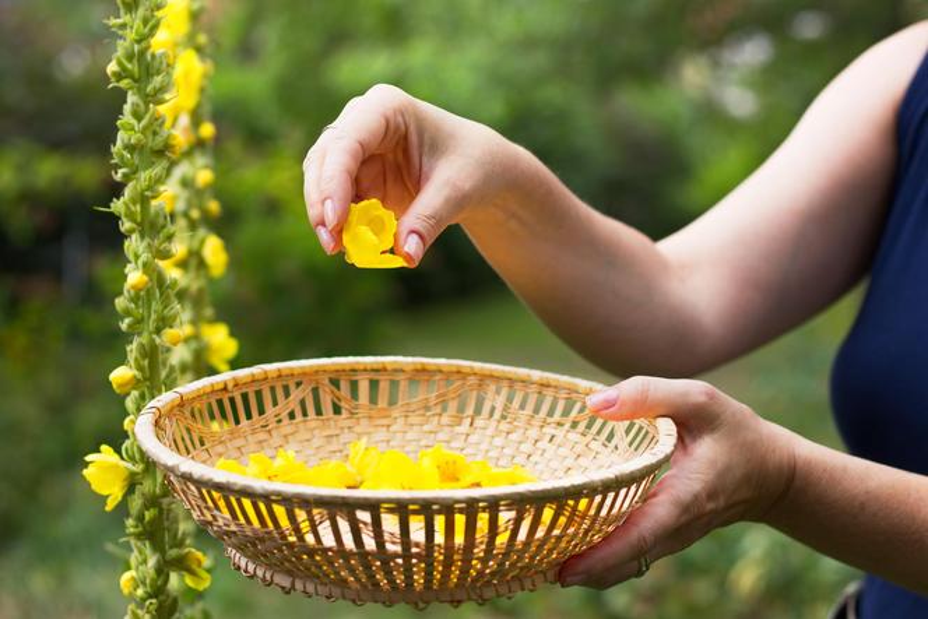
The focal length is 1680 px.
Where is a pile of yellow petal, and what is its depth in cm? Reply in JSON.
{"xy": [380, 468], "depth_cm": 95.9}
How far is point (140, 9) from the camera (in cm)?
88.4
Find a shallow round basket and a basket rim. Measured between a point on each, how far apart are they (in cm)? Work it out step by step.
Shallow round basket: pixel (404, 520), depth ≈ 82.3 cm
Basket rim: pixel (380, 498), depth ≈ 80.8 cm
Gap in the image plane ≈ 1.7 cm
Depth gap = 82.3 - 80.8 = 1.5 cm
Distance = √(gap in the image plane² + depth gap²) = √(1.7² + 1.5²) = 2.3 cm
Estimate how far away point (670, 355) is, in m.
1.24
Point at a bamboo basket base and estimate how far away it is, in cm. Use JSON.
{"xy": [385, 594], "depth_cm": 86.2}
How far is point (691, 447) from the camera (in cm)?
94.5
